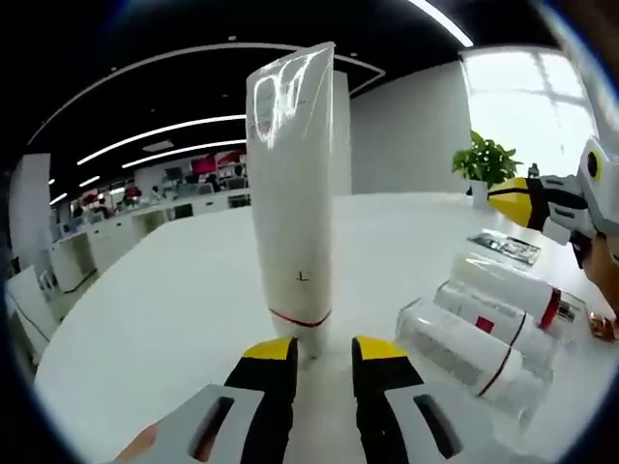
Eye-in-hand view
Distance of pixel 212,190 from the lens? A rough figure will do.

About 362 cm

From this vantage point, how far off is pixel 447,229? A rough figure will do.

About 41 cm

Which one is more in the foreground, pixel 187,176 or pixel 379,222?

Pixel 379,222

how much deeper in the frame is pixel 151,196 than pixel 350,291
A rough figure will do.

About 341 cm

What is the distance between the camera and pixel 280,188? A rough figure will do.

About 9 cm

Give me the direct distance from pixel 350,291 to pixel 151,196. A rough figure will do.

About 546 cm

